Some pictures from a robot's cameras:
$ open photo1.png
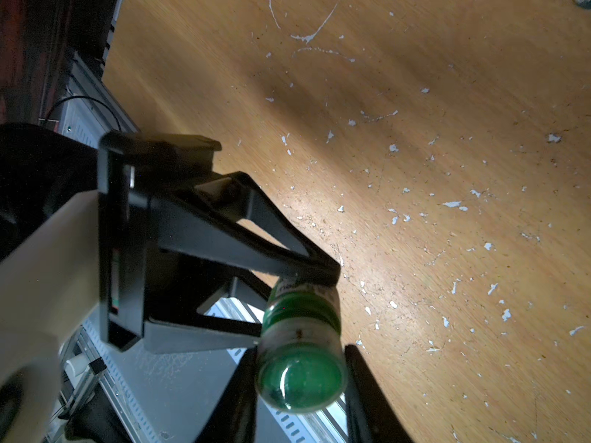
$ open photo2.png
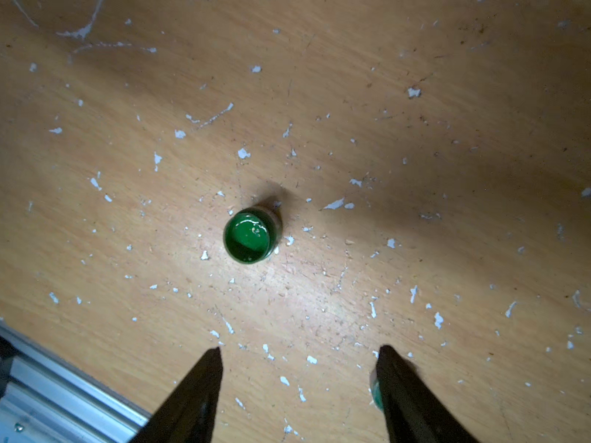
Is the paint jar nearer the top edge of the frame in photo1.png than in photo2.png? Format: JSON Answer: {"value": "no"}
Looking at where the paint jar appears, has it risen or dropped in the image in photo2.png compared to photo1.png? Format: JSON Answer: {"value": "risen"}
